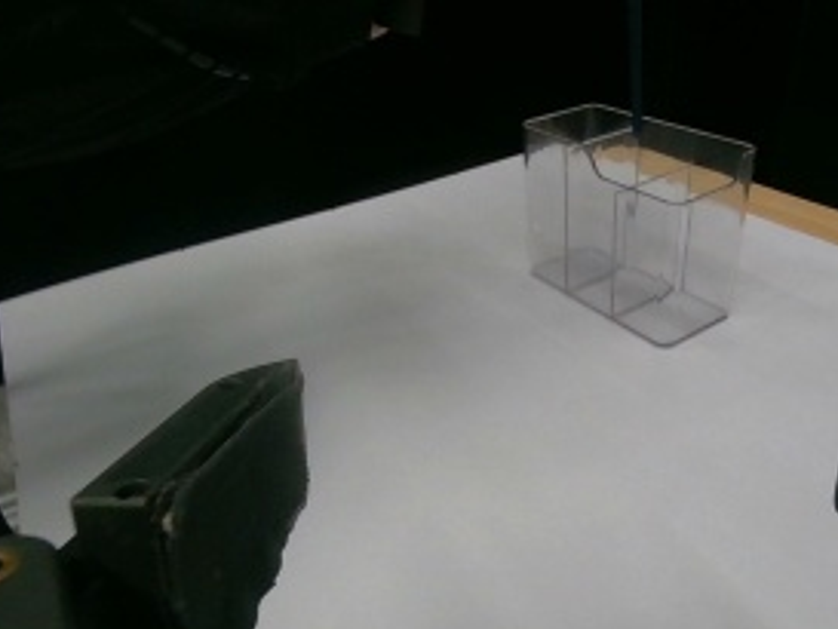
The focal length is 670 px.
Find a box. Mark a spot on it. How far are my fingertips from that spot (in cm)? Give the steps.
Where the fingertips would meet: at (558, 406), depth ≈ 11.2 cm
Box: at (640, 222), depth ≈ 34.7 cm
Ahead = object depth - fingertip depth = 34.7 - 11.2 = 23.5 cm
Right of the fingertips ≈ 6.1 cm
Down from the fingertips ≈ -8.2 cm
Distance = sqrt(ahead^2 + right^2 + down^2) = sqrt(23.5^2 + 6.1^2 + (-8.2)^2) = 25.6 cm
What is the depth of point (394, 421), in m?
0.34
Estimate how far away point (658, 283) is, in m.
0.35
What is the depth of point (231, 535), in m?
0.07
